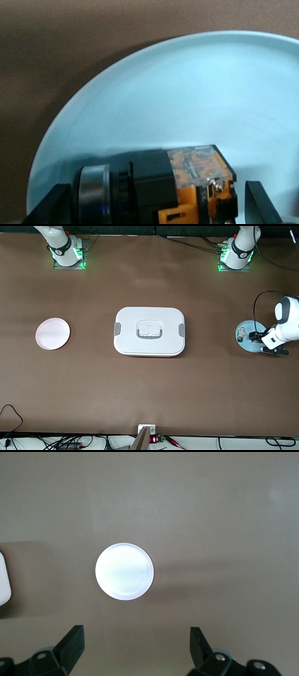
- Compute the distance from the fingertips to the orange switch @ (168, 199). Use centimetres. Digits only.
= 4.1
